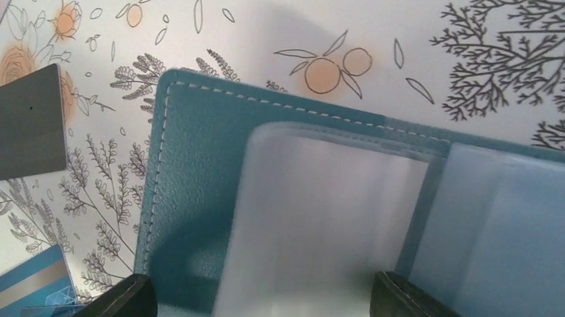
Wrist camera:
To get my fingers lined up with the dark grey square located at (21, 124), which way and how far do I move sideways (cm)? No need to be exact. left by 14 cm
